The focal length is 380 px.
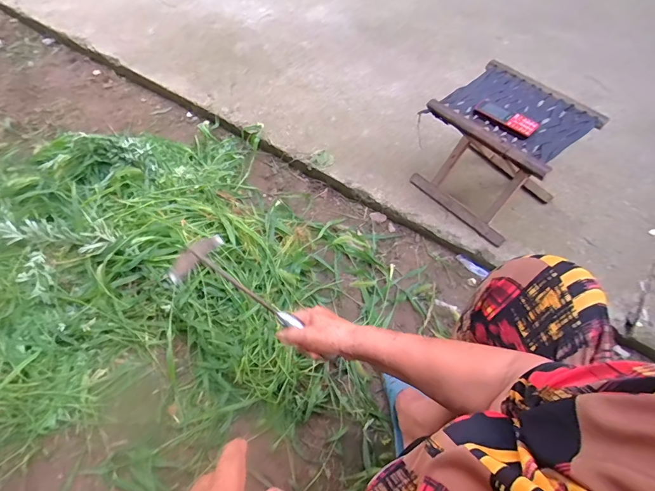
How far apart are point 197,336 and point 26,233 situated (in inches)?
17.60

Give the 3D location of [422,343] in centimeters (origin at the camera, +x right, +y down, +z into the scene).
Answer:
(11.5, 11.9, 45.5)

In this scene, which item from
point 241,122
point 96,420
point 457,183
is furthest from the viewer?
point 241,122

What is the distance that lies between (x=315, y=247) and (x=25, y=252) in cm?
64.4

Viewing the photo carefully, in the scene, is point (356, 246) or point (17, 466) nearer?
point (17, 466)

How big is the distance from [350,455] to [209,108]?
3.526ft

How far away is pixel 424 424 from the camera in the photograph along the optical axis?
628 mm

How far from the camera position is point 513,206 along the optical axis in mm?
991

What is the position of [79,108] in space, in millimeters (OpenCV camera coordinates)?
(-841, -466, 1277)

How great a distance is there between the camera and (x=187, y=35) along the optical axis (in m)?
1.515

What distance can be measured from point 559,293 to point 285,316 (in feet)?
1.176

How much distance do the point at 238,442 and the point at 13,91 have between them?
159.8 centimetres

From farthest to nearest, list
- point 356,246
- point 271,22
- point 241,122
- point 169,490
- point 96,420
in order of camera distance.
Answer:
1. point 271,22
2. point 241,122
3. point 356,246
4. point 96,420
5. point 169,490

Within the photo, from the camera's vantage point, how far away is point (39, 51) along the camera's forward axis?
1457 mm

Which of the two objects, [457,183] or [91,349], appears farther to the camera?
[457,183]

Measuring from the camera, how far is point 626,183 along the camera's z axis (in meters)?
1.071

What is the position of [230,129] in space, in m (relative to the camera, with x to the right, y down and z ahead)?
(-0.309, -0.370, 1.195)

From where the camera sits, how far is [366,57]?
56.37 inches

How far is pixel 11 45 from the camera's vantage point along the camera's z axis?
1.482 metres

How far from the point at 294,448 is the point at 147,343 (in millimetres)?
370

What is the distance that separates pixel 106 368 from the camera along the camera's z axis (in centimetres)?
76.0

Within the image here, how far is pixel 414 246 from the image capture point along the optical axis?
97.2 centimetres

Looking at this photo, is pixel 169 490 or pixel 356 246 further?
pixel 356 246
